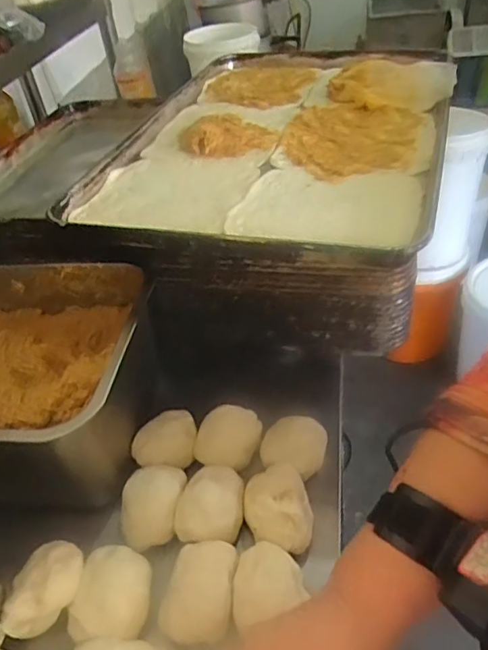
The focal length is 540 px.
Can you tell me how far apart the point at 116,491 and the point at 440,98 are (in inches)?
25.62

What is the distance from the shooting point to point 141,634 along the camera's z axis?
460 mm

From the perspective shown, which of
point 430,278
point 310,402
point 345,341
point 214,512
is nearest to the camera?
point 214,512

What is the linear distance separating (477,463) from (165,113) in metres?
0.674

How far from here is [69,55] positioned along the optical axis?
1.445m

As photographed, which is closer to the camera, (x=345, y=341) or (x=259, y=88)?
(x=345, y=341)

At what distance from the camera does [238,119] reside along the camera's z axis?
75.1 centimetres

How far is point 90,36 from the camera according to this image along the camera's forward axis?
1.401 metres

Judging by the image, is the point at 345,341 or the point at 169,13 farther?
the point at 169,13

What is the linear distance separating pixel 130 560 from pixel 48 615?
79mm

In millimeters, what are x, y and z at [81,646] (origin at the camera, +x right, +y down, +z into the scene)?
(-132, 261, 442)

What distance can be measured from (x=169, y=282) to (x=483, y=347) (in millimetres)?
1335

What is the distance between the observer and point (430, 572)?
0.304 metres

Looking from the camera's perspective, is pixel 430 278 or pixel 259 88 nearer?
pixel 259 88

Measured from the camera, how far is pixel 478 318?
5.294ft

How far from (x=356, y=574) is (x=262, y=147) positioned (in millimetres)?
544

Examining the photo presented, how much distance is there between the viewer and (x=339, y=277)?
59.8 centimetres

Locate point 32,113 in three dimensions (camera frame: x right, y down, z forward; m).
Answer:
(-0.542, -0.541, 1.405)

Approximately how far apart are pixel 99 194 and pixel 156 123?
0.614 ft

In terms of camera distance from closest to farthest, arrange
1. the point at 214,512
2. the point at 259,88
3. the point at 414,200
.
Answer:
the point at 214,512, the point at 414,200, the point at 259,88

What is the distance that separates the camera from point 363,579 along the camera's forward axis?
0.308 meters

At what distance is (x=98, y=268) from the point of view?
63.3 cm

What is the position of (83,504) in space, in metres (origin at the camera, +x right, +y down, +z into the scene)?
(-0.165, 0.184, 0.560)
